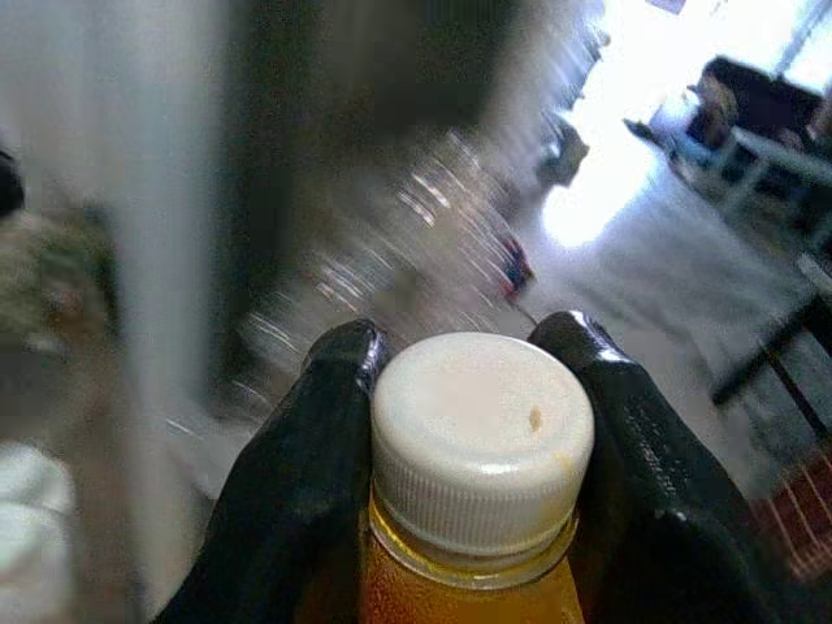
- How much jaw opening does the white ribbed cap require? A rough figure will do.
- Probably around 3 centimetres.
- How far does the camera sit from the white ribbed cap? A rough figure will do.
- The depth is 6 centimetres.
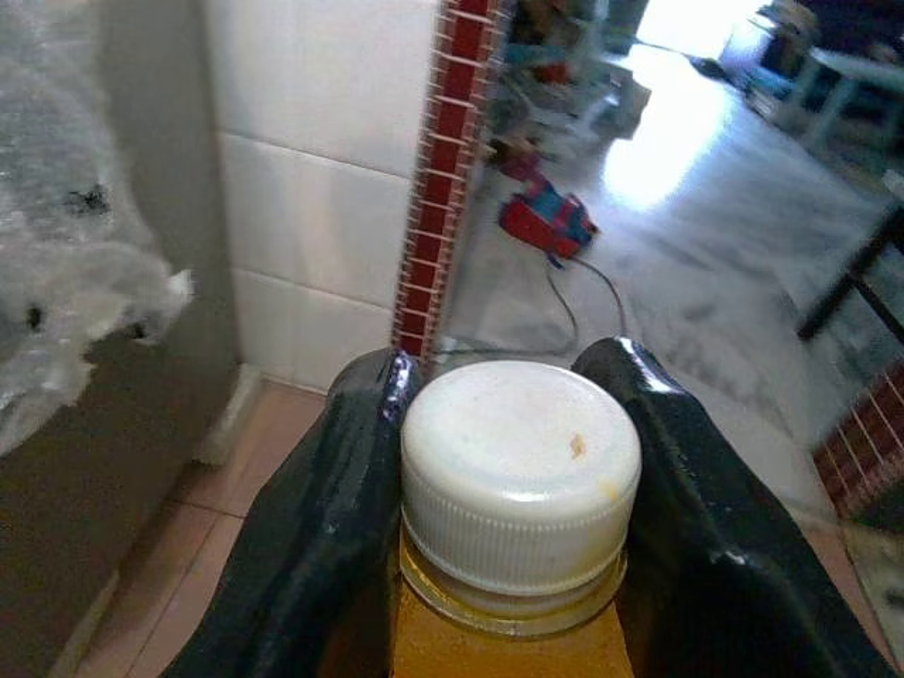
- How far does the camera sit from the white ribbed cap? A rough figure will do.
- The depth is 6 centimetres.
